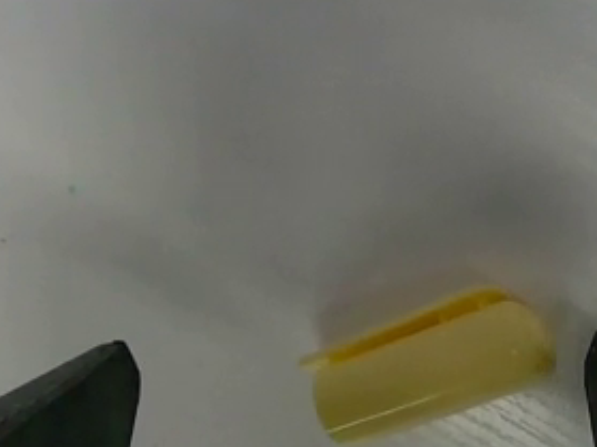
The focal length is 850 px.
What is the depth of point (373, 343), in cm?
16.3
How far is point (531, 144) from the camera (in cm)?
14.7
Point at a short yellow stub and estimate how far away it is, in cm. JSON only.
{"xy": [478, 347], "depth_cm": 15.1}
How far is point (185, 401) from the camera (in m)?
0.178
